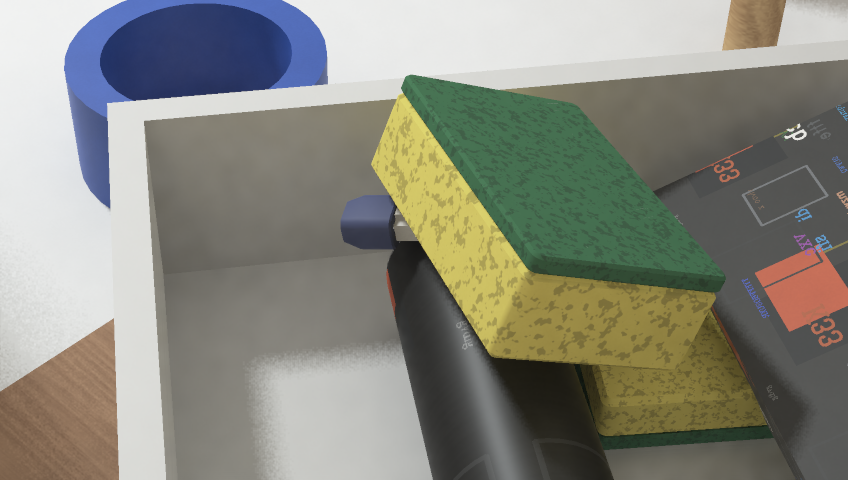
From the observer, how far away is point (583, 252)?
0.42 m

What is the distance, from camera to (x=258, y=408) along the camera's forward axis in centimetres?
51.4

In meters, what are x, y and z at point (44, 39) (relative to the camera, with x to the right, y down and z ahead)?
(-0.174, -0.092, 0.687)

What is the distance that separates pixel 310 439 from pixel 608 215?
130 millimetres

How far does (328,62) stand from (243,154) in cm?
15.4

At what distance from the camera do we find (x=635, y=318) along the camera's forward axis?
0.44 metres

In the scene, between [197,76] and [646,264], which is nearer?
[646,264]

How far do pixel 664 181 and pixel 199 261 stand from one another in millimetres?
181

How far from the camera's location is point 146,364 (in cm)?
42.9

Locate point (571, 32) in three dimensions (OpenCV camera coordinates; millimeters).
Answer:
(69, -97, 701)

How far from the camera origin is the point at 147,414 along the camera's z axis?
41.5 cm

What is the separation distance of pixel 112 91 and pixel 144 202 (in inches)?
4.20

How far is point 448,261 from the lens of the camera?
0.45m

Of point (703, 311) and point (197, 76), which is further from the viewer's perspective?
point (197, 76)

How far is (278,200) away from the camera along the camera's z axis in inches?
21.68

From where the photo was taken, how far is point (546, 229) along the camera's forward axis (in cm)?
42.9
